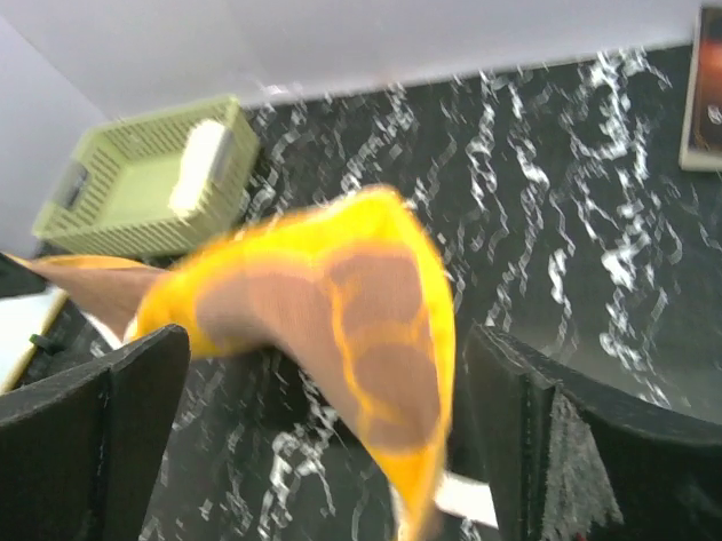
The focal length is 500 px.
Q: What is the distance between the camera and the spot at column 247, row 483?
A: roughly 474 millimeters
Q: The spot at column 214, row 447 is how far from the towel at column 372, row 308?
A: roughly 330 millimeters
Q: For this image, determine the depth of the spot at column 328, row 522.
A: roughly 429 millimeters
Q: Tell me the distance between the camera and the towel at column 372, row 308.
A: roughly 268 millimeters
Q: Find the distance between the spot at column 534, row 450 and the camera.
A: roughly 99 millimeters
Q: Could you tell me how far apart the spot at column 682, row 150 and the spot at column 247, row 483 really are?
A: roughly 524 millimeters
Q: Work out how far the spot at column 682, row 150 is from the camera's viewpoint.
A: roughly 473 millimeters
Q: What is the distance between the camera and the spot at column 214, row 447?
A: roughly 507 millimeters
